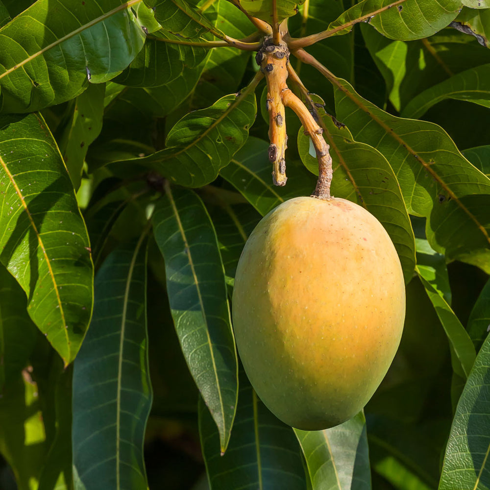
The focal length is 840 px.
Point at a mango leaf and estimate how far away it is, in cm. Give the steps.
Position in the image: (199, 302)
Opposite edges: (172, 188), (225, 449)
Size in the image = √((225 − 172)² + (449 − 188)²) = 266 px
Real size ≈ 16.2 cm
Depth = focal length × real size ÷ size in the image = 840 × 16.2 ÷ 266 = 51.2 cm
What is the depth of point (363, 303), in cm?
38.9
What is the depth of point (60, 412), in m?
0.61
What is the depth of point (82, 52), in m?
0.44
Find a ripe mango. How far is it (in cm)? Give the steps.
Position in the image: (317, 310)
Opposite edges: (311, 428), (323, 201)
Size in the image = √((323 − 311)² + (428 − 201)²) = 227 px
Real size ≈ 10.7 cm
Depth = focal length × real size ÷ size in the image = 840 × 10.7 ÷ 227 = 39.6 cm
